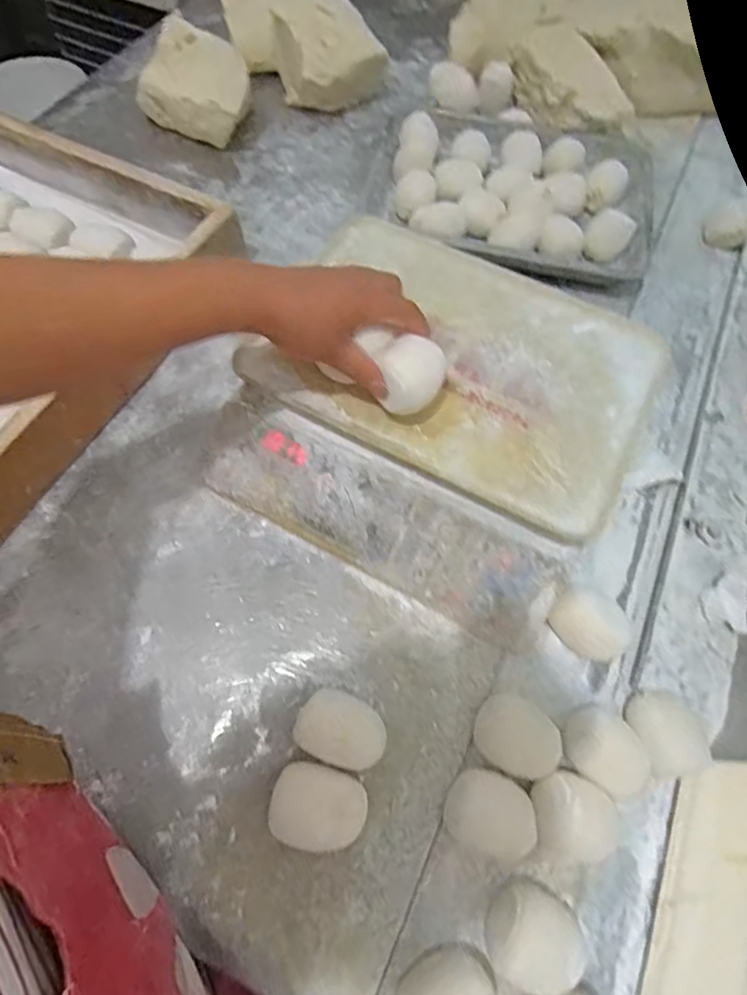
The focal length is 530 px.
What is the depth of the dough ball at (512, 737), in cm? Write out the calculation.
Edge pixels: (472, 738), (561, 738)
Real size ≈ 7.0 cm
Size in the image = 561 - 472 = 89 px
Distance = focal length * real size / size in the image = 530 * 7.0 / 89 = 41.7 cm
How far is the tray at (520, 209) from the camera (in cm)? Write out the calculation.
Edge pixels: (392, 178), (652, 217)
Real size ≈ 33.7 cm
Size in the image = sqrt((652 - 392)^2 + (217 - 178)^2) = 263 px
Distance = focal length * real size / size in the image = 530 * 33.7 / 263 = 67.9 cm
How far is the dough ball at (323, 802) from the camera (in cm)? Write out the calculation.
Edge pixels: (268, 807), (368, 807)
Real size ≈ 7.4 cm
Size in the image = 368 - 268 = 100 px
Distance = focal length * real size / size in the image = 530 * 7.4 / 100 = 39.2 cm
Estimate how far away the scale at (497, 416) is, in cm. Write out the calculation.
Edge pixels: (239, 343), (597, 535)
Real size ≈ 38.0 cm
Size in the image = sqrt((597 - 239)^2 + (535 - 343)^2) = 406 px
Distance = focal length * real size / size in the image = 530 * 38.0 / 406 = 49.6 cm
